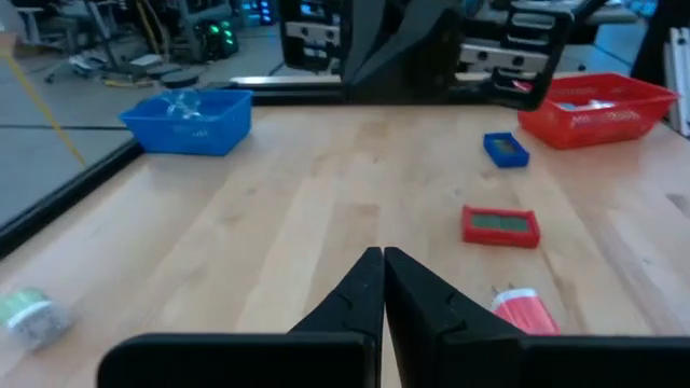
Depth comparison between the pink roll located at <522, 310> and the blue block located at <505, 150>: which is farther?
the blue block
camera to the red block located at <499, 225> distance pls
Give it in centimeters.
30.4 cm
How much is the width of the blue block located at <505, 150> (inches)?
1.8 in
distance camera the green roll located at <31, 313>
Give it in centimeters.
23.5 cm
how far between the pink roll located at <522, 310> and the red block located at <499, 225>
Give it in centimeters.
10.3 cm
